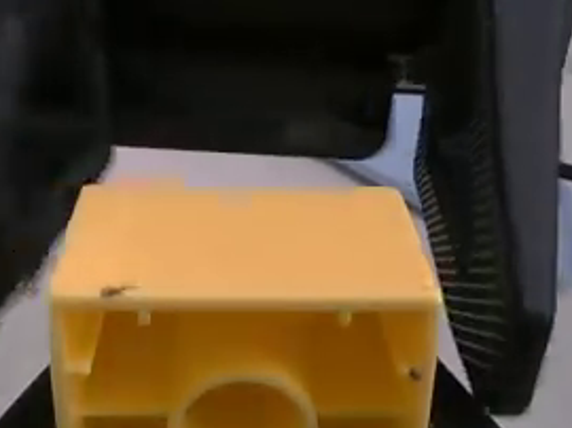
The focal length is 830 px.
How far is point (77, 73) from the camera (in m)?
0.123
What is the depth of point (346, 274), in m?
0.071
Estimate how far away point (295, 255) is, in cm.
7.4
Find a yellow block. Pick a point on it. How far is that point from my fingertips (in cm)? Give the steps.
Where the fingertips would meet: at (240, 393), depth ≈ 9.5 cm
Yellow block: at (244, 246), depth ≈ 7.5 cm
Ahead = object depth - fingertip depth = 7.5 - 9.5 = -2.0 cm
Right of the fingertips ≈ 0.0 cm
Down from the fingertips ≈ -2.1 cm
Straight-line distance = √(ahead² + right² + down²) = √((-2.0)² + 0.0² + (-2.1)²) = 2.9 cm
